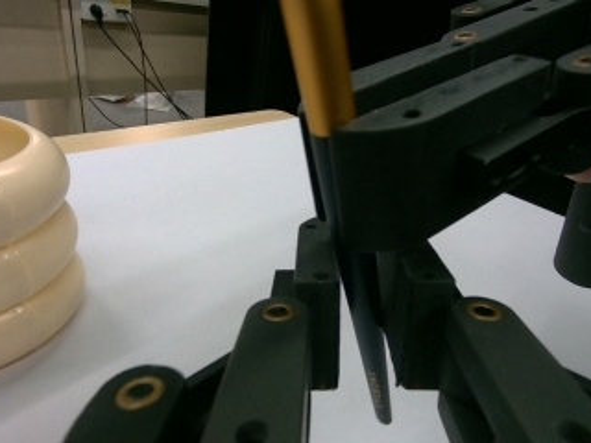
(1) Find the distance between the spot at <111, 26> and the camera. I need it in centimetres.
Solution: 148.8 centimetres
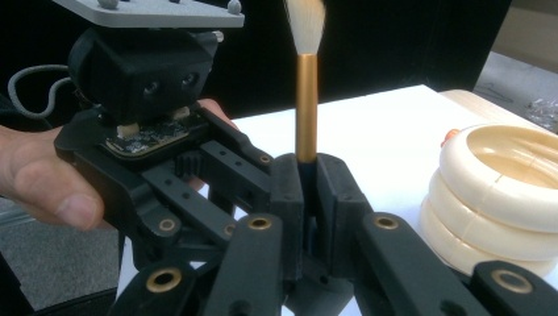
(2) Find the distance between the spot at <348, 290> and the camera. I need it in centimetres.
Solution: 9.1 centimetres
